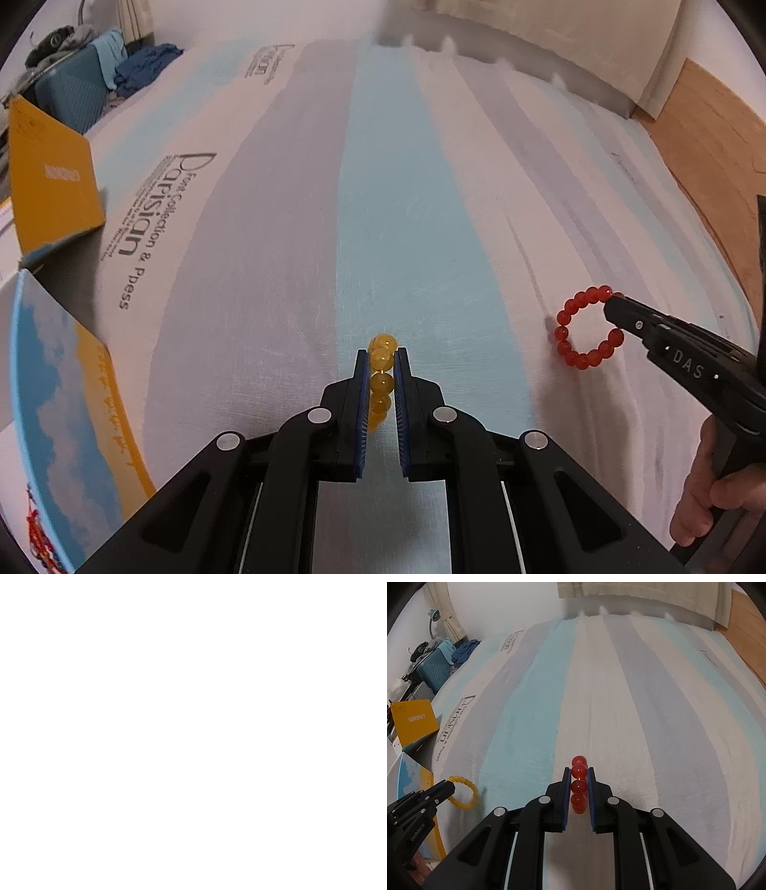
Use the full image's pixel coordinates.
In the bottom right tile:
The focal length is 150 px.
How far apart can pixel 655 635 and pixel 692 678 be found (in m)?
0.35

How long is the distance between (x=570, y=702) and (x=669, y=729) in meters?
0.20

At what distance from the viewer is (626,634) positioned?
515 mm

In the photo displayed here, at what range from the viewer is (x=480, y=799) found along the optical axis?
19.3 cm

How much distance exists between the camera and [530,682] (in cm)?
37.2

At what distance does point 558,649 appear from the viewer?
484 mm

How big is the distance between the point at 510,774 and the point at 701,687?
51.2 centimetres

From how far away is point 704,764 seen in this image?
0.593 feet

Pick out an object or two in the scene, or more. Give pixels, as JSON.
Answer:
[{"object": "red bead bracelet", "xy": [578, 770]}, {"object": "teal suitcase", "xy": [433, 671]}]

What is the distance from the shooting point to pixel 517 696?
13.60 inches

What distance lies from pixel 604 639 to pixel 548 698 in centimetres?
40.0

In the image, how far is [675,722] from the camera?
23.9cm

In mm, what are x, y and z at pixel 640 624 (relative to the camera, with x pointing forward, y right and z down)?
(574, 328, -617)

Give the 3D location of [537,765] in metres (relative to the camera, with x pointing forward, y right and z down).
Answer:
(0.224, -0.070, 0.046)

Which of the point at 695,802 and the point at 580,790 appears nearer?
the point at 580,790

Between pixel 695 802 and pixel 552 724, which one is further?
pixel 552 724

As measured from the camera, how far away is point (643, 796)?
0.18 metres

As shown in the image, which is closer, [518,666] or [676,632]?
[518,666]
